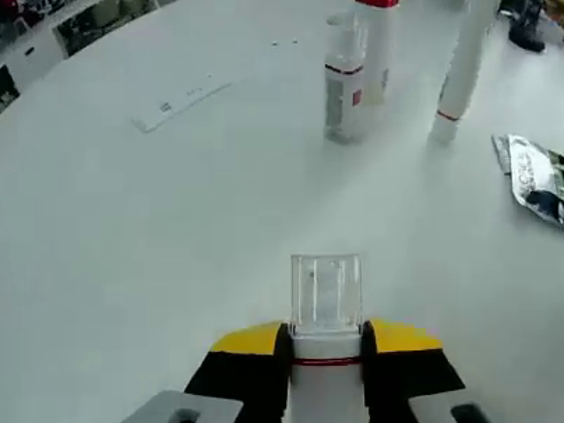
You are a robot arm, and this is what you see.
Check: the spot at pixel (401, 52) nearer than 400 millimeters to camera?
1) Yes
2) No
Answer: 1
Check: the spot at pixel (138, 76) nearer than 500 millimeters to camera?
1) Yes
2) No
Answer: 1
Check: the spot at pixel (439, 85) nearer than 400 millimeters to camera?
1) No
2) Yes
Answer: 2
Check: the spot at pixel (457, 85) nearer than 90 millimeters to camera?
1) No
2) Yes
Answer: 1
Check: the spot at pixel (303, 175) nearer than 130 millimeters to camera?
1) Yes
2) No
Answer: 2
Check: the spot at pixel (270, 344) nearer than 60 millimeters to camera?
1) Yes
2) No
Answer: 2
